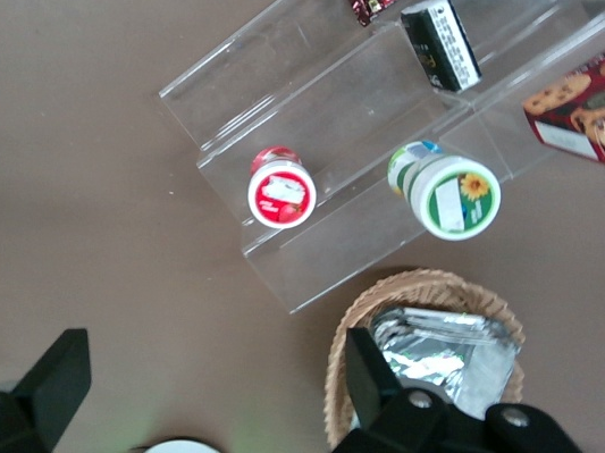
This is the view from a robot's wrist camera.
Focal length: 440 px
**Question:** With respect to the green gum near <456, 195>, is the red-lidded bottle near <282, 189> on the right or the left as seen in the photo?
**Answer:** left

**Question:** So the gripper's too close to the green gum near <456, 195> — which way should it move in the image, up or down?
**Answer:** down

